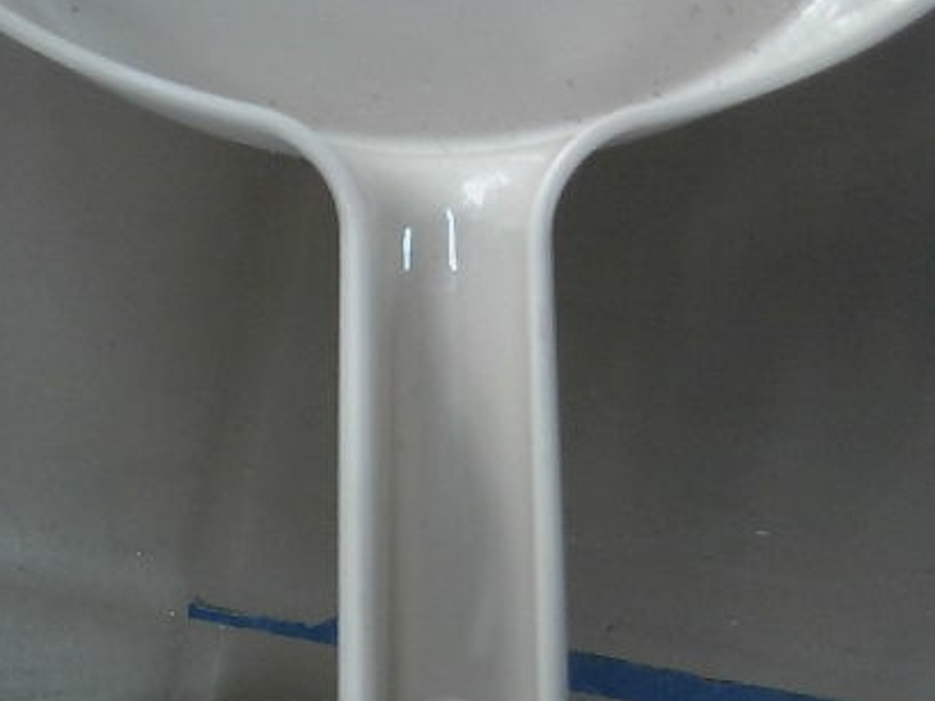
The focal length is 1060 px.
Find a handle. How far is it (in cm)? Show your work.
Pixel: (452, 697)
Opposite edges: (342, 545), (559, 540)
Apparent size = sqrt((559 - 342)^2 + (545 - 540)^2) = 217 px
Real size: about 3.1 cm
Distance = focal length * real size / apparent size = 1060 * 3.1 / 217 = 15.1 cm
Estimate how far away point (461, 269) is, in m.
0.161
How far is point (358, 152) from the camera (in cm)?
16.5
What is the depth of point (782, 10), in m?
0.201
